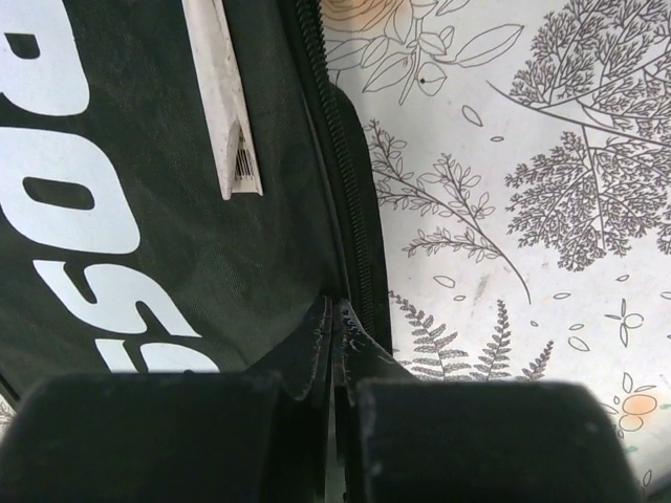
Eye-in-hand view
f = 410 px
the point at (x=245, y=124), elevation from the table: 2 cm
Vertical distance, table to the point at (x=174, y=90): 2 cm
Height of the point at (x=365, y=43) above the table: 0 cm
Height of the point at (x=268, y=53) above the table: 2 cm
